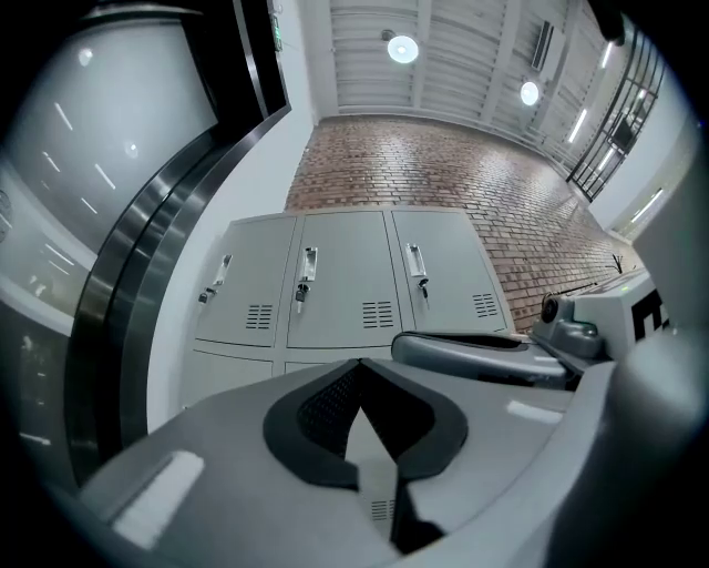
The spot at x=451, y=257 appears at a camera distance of 446 millimetres.
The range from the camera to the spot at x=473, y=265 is 432 millimetres.
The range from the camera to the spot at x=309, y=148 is 1698 millimetres.
